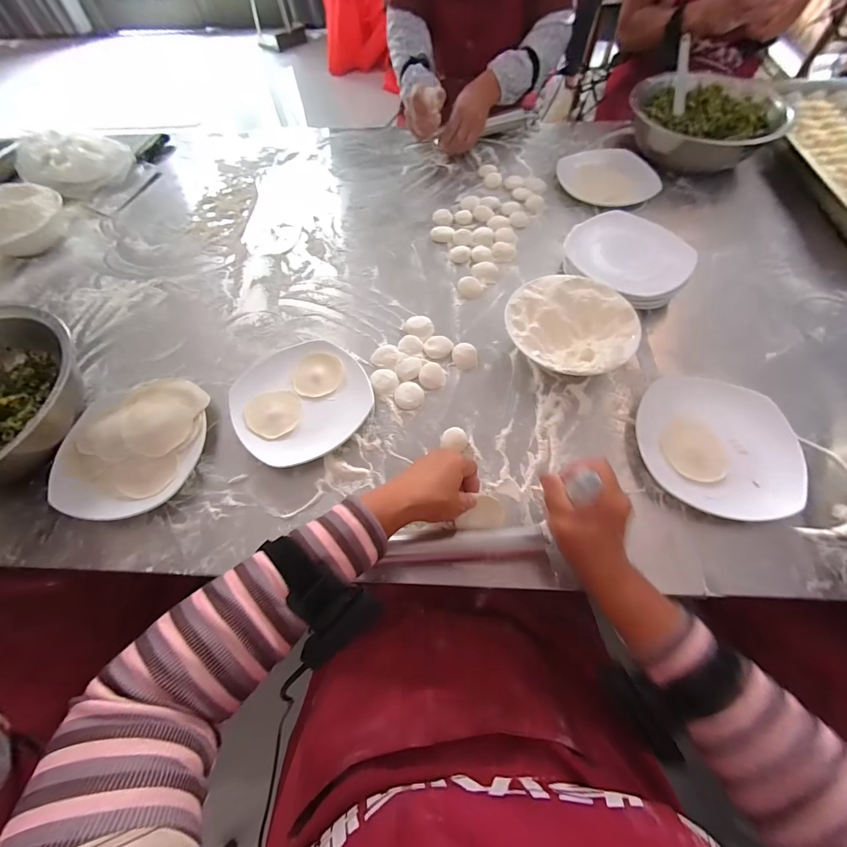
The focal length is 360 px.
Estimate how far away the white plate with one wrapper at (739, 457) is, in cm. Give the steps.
Edge pixels: (637, 448), (801, 448)
Real span: about 20.2 cm
Span in the image = 801 - 637 = 164 px
Distance = focal length * real span / span in the image = 360 * 20.2 / 164 = 44.3 cm
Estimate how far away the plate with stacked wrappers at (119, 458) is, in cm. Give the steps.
Edge pixels: (185, 378), (81, 519)
Real span: about 22.4 cm
Span in the image = sqrt((185 - 81)^2 + (519 - 378)^2) = 175 px
Distance = focal length * real span / span in the image = 360 * 22.4 / 175 = 46.1 cm
